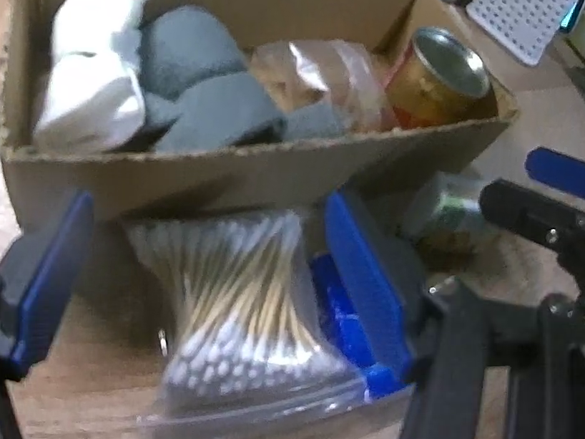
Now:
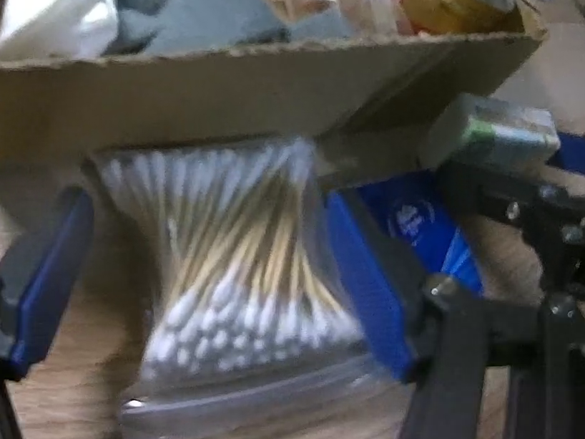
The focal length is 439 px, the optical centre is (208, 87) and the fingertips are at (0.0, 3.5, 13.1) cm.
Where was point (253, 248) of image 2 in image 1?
[251, 298]
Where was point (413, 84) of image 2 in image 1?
[392, 165]
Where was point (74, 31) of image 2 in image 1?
[109, 119]
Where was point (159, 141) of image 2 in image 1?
[178, 214]
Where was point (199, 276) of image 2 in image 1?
[207, 319]
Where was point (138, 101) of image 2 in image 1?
[163, 183]
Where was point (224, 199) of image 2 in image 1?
[229, 260]
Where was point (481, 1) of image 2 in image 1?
[455, 91]
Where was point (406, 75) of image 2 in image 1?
[384, 160]
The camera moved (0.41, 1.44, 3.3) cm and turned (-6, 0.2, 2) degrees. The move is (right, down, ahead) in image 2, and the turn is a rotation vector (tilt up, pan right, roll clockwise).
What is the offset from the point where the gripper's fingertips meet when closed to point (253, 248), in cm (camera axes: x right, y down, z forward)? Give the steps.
In image 1: (251, 298)
Lens distortion: too large to triangulate
Estimated depth ≈ 12.1 cm
Right of the camera ≈ 1.3 cm
Down from the camera ≈ 4.7 cm
From the fingertips = (right, down, depth) - fingertips = (1.3, 4.7, 12.1) - (0.0, 3.5, 13.1) = (1.3, 1.2, -1.0) cm
Between the fingers? yes
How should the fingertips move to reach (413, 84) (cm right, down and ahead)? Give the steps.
In image 1: (392, 165)
Lens distortion: too large to triangulate
Estimated depth ≈ 16.1 cm
Right of the camera ≈ 8.1 cm
Down from the camera ≈ -0.1 cm
From the fingertips = (right, down, depth) - fingertips = (8.1, -0.1, 16.1) - (0.0, 3.5, 13.1) = (8.1, -3.6, 3.0) cm
Between the fingers? no
